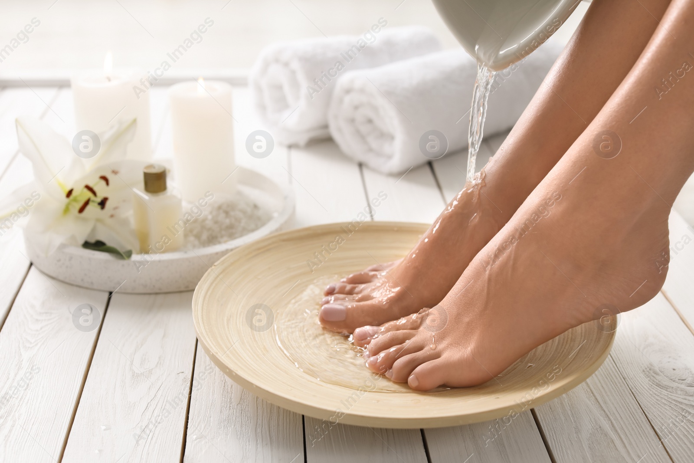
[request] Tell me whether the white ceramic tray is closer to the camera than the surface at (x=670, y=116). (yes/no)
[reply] no
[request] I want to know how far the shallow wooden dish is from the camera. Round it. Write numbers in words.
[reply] sixty-five centimetres
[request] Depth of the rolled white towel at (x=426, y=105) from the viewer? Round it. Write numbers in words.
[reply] one hundred seven centimetres
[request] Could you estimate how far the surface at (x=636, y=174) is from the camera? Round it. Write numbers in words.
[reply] sixty-five centimetres
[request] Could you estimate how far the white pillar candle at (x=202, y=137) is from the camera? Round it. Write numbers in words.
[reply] ninety-three centimetres
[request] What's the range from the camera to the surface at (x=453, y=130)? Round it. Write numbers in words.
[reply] one hundred eleven centimetres
